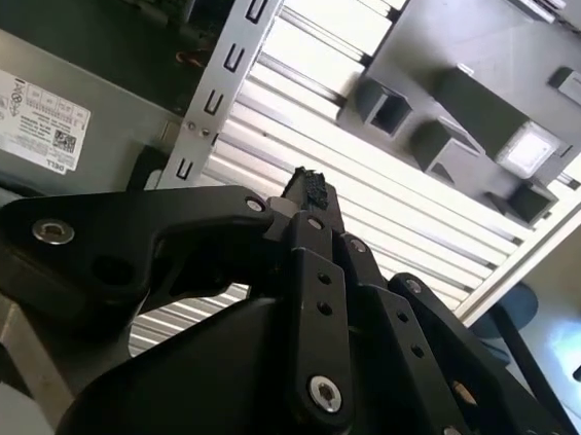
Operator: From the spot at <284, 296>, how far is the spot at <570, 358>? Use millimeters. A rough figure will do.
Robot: 2253 mm
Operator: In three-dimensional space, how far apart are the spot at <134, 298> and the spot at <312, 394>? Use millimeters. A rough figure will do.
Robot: 32 mm
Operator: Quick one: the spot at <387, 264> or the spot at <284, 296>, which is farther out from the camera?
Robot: the spot at <387, 264>
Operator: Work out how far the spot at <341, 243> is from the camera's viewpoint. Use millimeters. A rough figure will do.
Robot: 120 mm
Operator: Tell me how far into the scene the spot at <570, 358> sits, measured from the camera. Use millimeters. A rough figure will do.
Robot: 1832 mm
